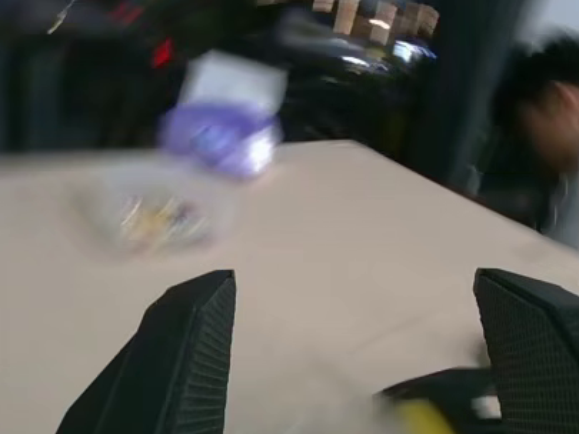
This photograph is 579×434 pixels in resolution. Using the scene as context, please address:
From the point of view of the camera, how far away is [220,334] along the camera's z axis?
0.09m

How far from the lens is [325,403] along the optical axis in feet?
1.08

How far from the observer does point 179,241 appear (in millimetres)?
451

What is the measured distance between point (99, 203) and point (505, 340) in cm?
42.2

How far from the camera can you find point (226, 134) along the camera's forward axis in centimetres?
70.0

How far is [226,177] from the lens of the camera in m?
0.61

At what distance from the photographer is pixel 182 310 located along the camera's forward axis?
0.08 metres

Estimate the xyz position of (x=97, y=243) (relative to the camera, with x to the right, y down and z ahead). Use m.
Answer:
(-0.139, 0.020, 0.416)

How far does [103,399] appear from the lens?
2.55 inches

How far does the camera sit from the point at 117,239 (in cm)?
42.9

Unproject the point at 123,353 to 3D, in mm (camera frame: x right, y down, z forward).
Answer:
(-21, 17, 71)

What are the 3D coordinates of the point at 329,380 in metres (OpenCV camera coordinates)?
(0.025, 0.104, 0.353)

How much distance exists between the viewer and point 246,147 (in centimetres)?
68.9
